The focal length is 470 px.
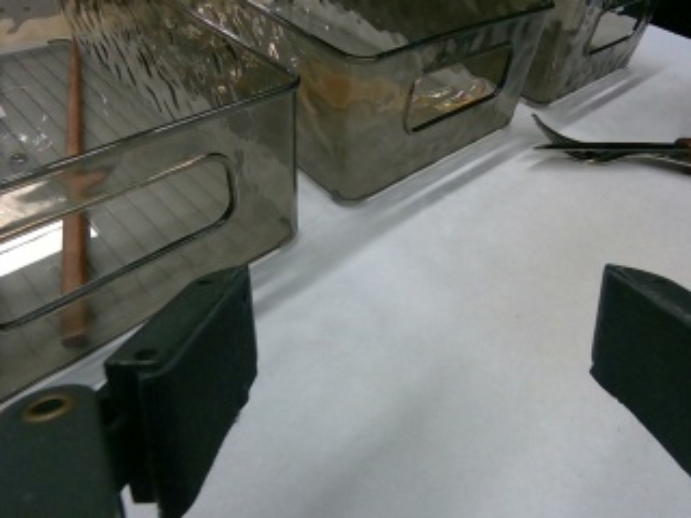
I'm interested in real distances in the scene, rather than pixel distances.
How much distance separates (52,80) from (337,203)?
20.5 centimetres

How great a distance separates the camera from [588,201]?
25.4cm

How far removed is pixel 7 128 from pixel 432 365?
256 millimetres

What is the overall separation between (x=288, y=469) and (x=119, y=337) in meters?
0.080

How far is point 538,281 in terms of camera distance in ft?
0.687

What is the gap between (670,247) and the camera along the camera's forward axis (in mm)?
230

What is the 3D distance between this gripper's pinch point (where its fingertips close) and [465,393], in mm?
75

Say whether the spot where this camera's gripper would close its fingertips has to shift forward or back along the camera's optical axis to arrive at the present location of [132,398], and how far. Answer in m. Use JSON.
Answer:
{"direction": "back", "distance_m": 0.046}

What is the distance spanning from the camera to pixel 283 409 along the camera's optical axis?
163 millimetres

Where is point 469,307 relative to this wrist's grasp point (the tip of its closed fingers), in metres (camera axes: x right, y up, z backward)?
(0.033, -0.013, -0.085)

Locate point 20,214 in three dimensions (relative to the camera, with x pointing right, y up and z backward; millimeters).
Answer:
(-83, 11, -127)

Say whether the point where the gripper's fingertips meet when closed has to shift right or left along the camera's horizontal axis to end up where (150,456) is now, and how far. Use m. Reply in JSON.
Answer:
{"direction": "left", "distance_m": 0.047}

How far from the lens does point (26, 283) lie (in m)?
0.183

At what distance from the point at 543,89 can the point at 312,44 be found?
0.650ft

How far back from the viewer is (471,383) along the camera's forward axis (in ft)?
0.565

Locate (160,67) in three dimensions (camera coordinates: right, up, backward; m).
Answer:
(-0.095, 0.099, -0.251)

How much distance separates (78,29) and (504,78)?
0.277 m

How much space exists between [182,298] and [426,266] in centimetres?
14.4

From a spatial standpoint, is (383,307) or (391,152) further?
(391,152)

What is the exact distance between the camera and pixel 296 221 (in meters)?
0.217

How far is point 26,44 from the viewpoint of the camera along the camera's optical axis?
0.331 m

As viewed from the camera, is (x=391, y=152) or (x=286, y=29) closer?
(x=286, y=29)

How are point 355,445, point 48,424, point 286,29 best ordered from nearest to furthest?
point 48,424
point 355,445
point 286,29

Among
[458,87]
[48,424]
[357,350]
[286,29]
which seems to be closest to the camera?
[48,424]

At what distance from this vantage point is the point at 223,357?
0.084 metres

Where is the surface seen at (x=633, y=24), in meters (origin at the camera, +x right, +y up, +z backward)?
(0.223, 0.182, -0.342)

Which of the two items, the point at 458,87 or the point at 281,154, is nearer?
the point at 281,154
